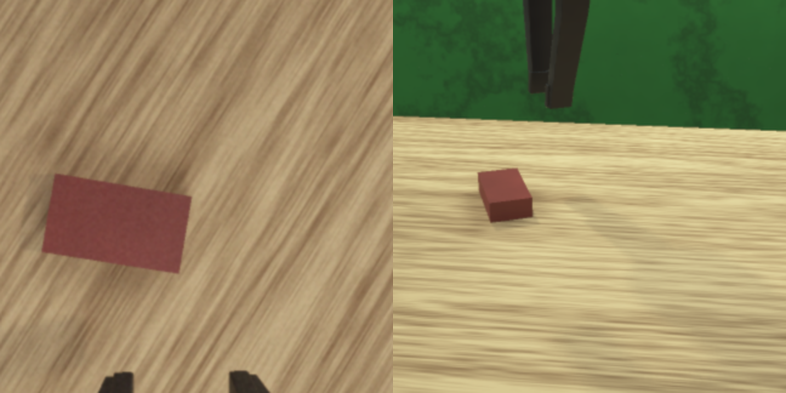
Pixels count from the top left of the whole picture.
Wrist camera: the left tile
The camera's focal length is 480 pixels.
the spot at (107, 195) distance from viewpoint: 22.1 cm
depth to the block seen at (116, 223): 22.2 cm
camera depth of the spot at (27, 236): 23.5 cm
